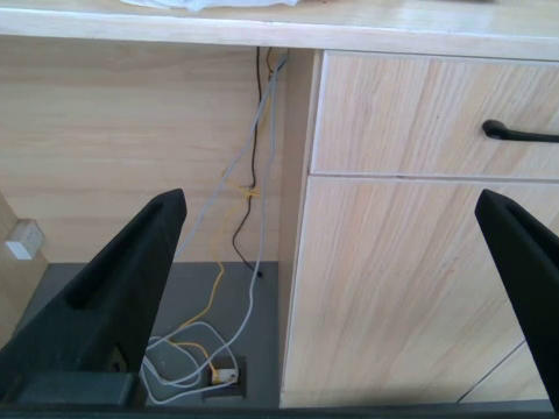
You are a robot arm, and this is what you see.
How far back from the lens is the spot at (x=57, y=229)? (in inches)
~45.0 inches
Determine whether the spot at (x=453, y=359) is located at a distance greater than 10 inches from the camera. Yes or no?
yes
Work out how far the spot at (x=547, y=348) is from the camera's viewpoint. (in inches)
~3.4 inches
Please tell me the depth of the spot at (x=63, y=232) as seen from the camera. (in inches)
~45.3 inches
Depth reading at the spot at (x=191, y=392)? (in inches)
~38.7 inches
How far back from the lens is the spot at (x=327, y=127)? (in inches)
~13.3 inches
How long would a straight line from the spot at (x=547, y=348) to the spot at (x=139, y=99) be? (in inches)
~34.5 inches
